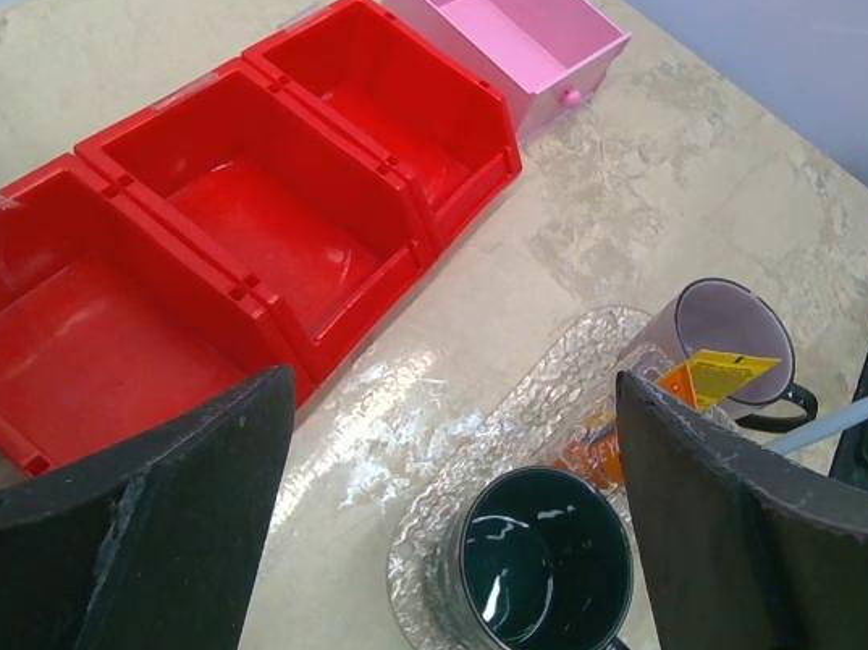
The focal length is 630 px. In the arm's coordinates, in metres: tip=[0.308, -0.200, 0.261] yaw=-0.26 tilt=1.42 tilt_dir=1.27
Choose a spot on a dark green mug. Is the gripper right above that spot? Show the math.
Dark green mug: pixel (529, 574)
Where the gripper would land: (344, 558)
Error right in the image: about 0.105 m
Error up in the image: about -0.006 m
Image right, in the arm's axes = (cos(yaw), sin(yaw)) = (cos(-0.26), sin(-0.26)) = (0.966, -0.257)
Image up, in the arm's axes = (-sin(yaw), cos(yaw)) = (0.257, 0.966)
Move = error right * image right + error up * image up = 0.105 * (0.966, -0.257) + (-0.006) * (0.257, 0.966) = (0.100, -0.033) m
New position = tip + move = (0.308, -0.200) + (0.100, -0.033) = (0.408, -0.233) m
Length of the move = sqrt(0.100^2 + (-0.033)^2) = 0.105 m
Lined up (within 0.02 m)? 0.105 >= 0.02, so no
